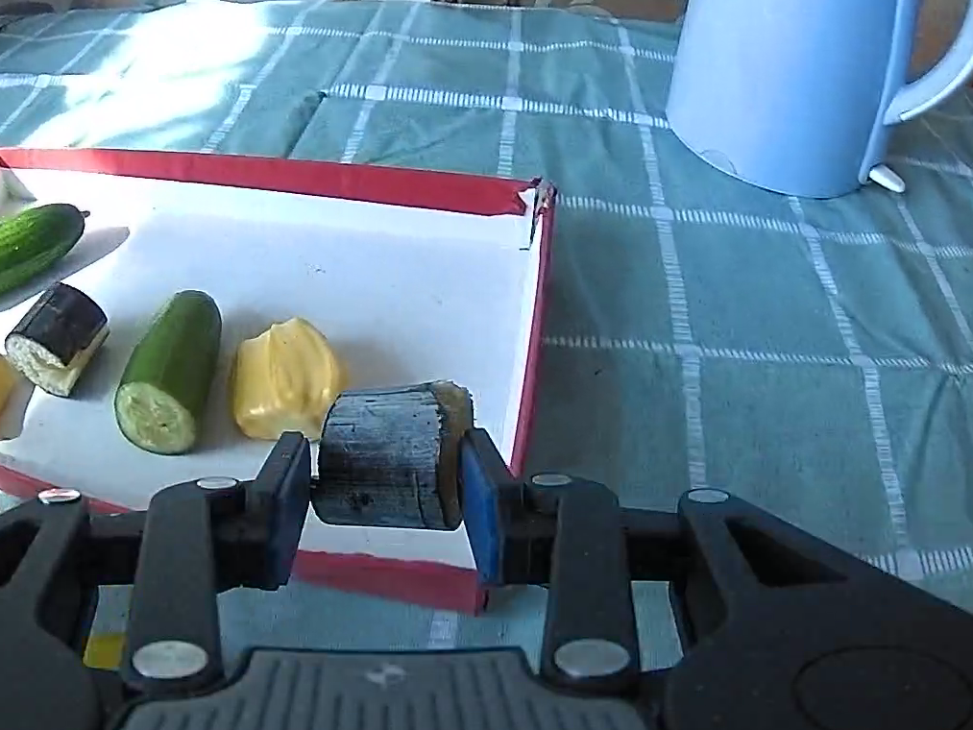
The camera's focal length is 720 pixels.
Query: If a scanner bar swept this photo starting at its right side, which would it pass over later, the small cucumber located at (161,393) or the blue kettle located at (791,89)?
Result: The small cucumber.
Query: If this photo were rotated a quarter turn counterclockwise, would the small cucumber located at (161,393) end up above or below the blue kettle located at (791,89)?
Result: Below.
Query: Suppose we store range-from-camera for the small cucumber located at (161,393) and the blue kettle located at (791,89). Which gets the minimum of the two ranges, the small cucumber located at (161,393) or the blue kettle located at (791,89)?
Result: The small cucumber.
